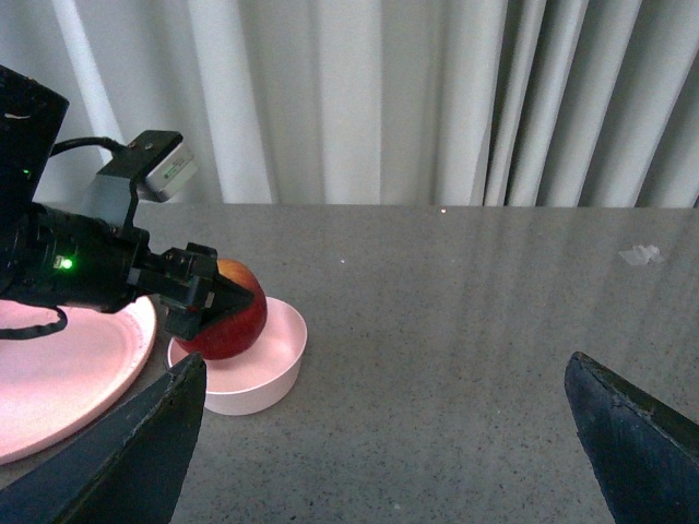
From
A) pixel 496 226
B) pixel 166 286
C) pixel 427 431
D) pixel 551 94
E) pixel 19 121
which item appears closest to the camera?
pixel 19 121

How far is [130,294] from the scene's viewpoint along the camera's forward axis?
281mm

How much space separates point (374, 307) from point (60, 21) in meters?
0.570

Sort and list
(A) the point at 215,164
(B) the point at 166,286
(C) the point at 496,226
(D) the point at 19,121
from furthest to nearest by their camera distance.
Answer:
(A) the point at 215,164 > (C) the point at 496,226 > (B) the point at 166,286 > (D) the point at 19,121

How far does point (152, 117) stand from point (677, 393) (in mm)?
747

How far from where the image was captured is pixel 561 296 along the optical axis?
51.1 cm

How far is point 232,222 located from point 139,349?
29.7 centimetres

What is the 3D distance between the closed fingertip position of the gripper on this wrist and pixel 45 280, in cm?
22.5

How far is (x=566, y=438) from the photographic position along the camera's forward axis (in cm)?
35.1

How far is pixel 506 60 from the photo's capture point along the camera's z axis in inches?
23.05

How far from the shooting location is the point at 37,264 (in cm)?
23.5

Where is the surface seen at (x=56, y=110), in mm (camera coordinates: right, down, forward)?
(-154, -82, 226)

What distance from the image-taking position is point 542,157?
64.8cm

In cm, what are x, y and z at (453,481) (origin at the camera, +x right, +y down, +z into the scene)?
(7.7, 16.0, 32.1)

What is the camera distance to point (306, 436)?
0.354 meters

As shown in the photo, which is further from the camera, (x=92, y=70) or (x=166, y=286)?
(x=92, y=70)

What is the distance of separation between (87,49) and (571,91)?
2.214 feet

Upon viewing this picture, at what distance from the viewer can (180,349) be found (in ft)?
1.276

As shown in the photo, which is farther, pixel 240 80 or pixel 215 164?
pixel 215 164

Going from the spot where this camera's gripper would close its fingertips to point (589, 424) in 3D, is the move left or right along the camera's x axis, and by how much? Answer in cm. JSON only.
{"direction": "right", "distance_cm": 4.3}

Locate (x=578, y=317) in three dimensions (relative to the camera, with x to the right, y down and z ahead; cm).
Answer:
(25.4, 5.5, 48.0)

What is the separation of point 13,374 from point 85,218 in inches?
9.78

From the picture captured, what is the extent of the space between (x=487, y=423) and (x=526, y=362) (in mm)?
89

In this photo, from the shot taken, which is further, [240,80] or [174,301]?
[240,80]

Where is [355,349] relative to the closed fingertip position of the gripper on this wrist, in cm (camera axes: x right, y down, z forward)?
(-0.2, 6.0, 33.6)

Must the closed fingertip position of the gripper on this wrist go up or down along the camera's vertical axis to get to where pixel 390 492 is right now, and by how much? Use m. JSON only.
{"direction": "down", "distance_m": 0.142}

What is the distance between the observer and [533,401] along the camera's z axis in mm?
383
